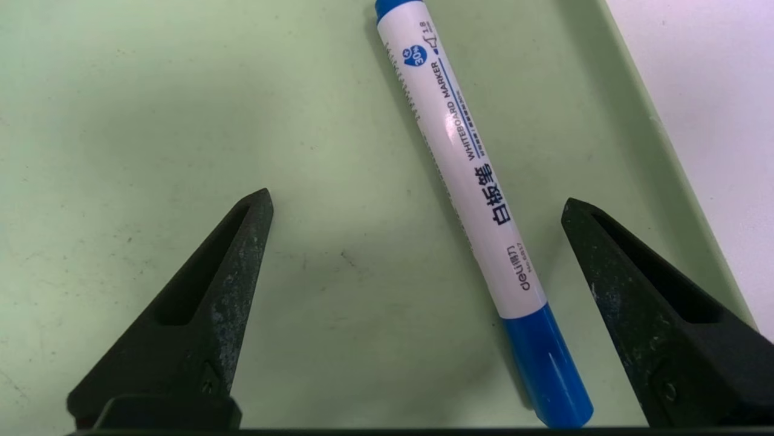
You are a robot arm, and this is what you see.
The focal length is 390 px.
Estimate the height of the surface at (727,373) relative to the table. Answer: 69 mm
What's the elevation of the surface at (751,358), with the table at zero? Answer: 67 mm
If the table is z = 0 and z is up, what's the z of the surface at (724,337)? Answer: 63 mm
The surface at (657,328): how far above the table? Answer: 55 mm
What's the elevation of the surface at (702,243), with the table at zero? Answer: 0 mm
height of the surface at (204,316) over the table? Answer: 52 mm
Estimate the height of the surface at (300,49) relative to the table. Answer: 0 mm
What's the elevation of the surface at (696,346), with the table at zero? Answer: 65 mm
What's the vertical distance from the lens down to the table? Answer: 130 mm
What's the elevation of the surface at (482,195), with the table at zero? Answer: 16 mm
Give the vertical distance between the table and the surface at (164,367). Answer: 63 mm
